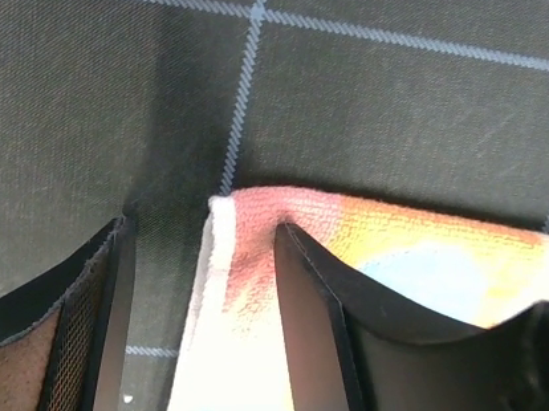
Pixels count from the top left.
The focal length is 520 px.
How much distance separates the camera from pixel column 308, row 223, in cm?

15.4 centimetres

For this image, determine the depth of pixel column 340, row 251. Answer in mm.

159 millimetres

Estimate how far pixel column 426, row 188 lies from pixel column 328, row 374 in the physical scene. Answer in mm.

89 millimetres

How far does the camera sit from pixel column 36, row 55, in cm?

12.7 centimetres

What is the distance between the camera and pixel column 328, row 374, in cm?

8.8 centimetres

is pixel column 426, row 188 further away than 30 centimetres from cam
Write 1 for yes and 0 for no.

0

